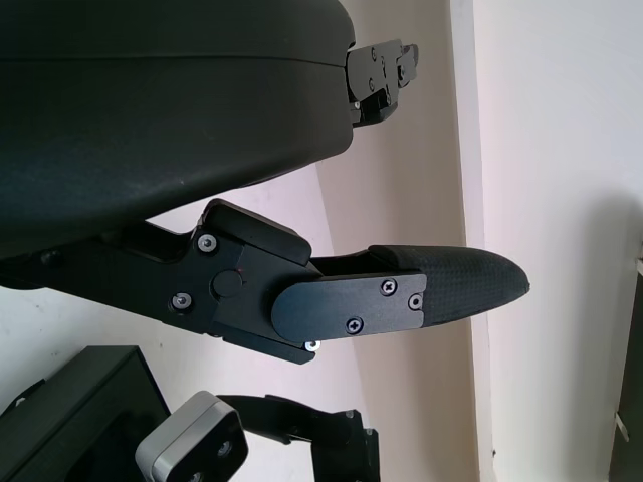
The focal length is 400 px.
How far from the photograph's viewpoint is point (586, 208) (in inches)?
25.00

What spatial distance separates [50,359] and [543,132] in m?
0.661

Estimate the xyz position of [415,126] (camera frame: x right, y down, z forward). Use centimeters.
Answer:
(13.8, -16.3, 57.4)

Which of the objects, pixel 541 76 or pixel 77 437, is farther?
pixel 541 76

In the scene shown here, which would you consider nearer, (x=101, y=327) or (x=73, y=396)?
(x=73, y=396)

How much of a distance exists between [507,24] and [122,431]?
2.097 ft

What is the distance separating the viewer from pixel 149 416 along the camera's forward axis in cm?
20.9

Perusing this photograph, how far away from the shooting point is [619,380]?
765mm

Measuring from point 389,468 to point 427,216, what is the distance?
61.8 cm

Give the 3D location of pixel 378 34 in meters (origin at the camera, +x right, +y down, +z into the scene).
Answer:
(0.079, -0.277, 0.535)

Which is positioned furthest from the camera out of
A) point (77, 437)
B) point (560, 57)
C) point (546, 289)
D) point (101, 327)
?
point (546, 289)

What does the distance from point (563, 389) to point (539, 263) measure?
305mm

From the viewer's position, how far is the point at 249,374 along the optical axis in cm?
38.3

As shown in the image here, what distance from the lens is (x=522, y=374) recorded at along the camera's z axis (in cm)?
79.6

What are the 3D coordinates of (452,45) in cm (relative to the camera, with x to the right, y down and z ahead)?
(17.0, -24.7, 50.4)

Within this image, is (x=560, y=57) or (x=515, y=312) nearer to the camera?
(x=560, y=57)

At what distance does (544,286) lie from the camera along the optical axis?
706 mm

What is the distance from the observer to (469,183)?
1.881 feet

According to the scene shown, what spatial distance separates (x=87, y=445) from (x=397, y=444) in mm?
816

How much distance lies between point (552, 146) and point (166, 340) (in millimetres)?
608

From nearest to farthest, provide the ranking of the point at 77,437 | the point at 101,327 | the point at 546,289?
1. the point at 77,437
2. the point at 101,327
3. the point at 546,289

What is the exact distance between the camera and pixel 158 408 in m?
0.216

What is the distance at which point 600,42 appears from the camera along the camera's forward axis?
0.538 m
